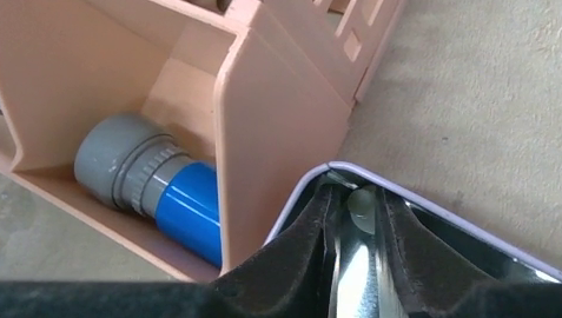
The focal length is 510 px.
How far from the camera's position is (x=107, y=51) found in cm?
18.4

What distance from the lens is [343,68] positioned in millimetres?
159

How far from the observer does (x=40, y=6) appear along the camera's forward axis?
0.157m

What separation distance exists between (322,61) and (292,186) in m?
0.040

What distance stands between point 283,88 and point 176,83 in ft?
0.308

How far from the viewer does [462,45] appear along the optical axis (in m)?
0.175

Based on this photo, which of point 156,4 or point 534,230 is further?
point 534,230

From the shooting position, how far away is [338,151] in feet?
0.603

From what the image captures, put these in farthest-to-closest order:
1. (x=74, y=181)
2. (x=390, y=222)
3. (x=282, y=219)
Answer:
(x=74, y=181) > (x=282, y=219) > (x=390, y=222)

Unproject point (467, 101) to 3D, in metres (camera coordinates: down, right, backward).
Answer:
(-0.020, 0.065, -0.170)

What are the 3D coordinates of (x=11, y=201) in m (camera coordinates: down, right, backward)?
(0.017, -0.110, -0.231)

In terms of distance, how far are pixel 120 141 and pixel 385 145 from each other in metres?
0.089

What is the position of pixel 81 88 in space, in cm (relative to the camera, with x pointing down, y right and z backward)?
(-2.4, -6.6, -18.2)

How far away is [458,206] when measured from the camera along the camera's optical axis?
0.544ft

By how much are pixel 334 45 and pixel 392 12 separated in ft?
0.146

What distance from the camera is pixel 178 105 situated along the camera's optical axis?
20.8cm

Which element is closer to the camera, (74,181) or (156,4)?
(156,4)

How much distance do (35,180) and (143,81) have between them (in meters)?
0.052

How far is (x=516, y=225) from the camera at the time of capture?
15.8 cm

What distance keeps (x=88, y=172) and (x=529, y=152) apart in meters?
0.146

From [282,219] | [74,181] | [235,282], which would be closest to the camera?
[235,282]

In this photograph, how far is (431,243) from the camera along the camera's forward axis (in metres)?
0.095
